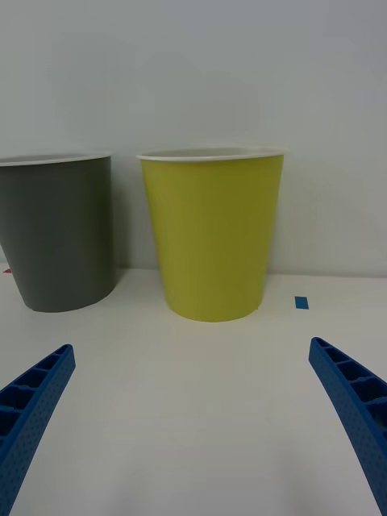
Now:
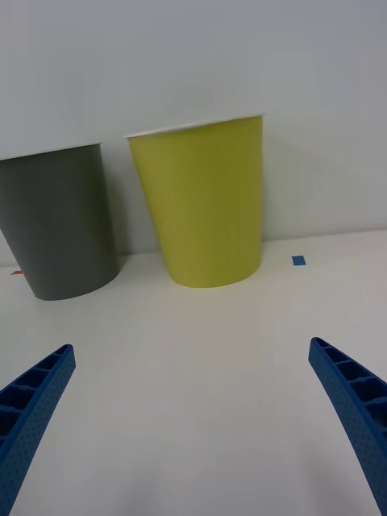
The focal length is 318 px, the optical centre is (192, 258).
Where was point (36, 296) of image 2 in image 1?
[26, 305]
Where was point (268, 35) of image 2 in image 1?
[300, 66]
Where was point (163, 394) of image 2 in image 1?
[146, 450]
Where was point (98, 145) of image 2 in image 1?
[109, 158]
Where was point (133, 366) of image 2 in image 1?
[118, 408]
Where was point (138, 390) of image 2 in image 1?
[120, 441]
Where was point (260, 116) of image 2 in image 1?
[282, 155]
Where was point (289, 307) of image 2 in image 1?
[287, 358]
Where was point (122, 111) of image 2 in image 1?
[139, 123]
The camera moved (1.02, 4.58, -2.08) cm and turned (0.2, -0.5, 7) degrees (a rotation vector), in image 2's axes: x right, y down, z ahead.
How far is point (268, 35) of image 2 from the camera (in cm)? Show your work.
Same point in image 1: (300, 66)
Lens distortion: too large to triangulate
Depth ≈ 49.0 cm
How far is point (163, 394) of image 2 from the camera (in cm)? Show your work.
Same point in image 1: (146, 450)
Lens distortion: small
With the camera's turn undone = (146, 450) rotated by (-0.2, 0.5, -7) degrees = (173, 455)
Shift in y = 455 - 394 = 61 px
Pixels from centre = 455 - 258 = 197 px
Depth = (focal length · move down - pixels from centre · move ahead) / shift = (318 · 4.58 - 197 · (-2.08)) / 61 = (1456.44 - (-409.76)) / 61 = 1866.2 / 61 = 30.6 cm
